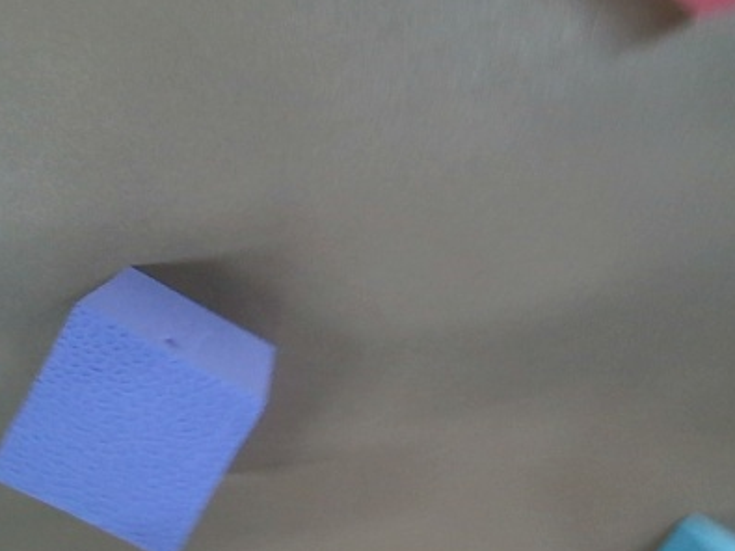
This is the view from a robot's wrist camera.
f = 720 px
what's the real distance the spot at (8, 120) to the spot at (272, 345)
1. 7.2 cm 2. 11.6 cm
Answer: 2
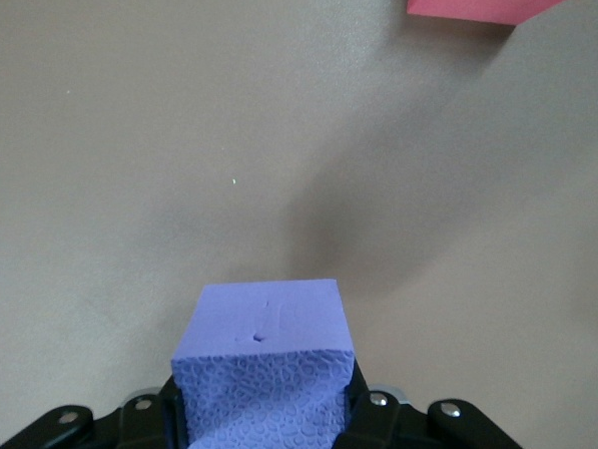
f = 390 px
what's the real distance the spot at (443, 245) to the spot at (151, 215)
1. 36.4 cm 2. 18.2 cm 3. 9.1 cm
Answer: 2
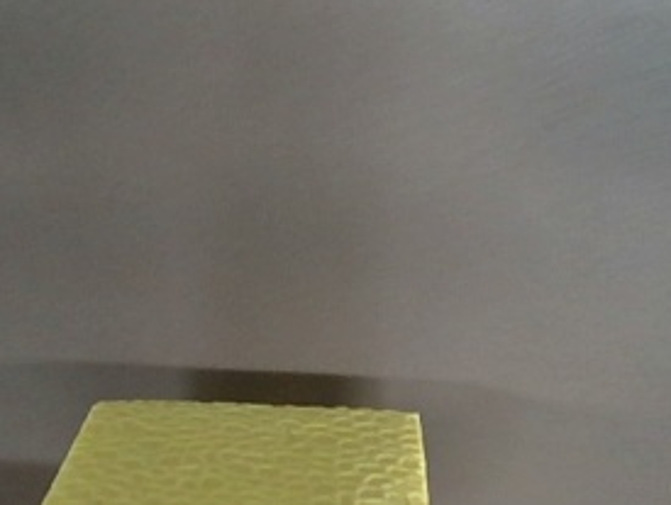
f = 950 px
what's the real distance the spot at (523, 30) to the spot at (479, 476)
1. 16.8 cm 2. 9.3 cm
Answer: 2
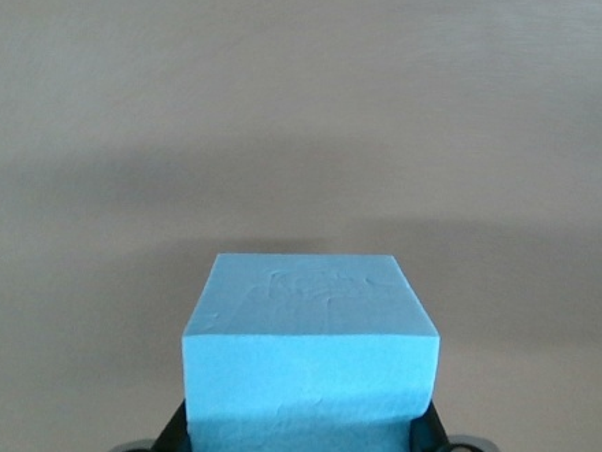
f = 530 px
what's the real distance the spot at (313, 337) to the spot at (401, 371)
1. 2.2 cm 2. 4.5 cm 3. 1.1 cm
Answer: 1
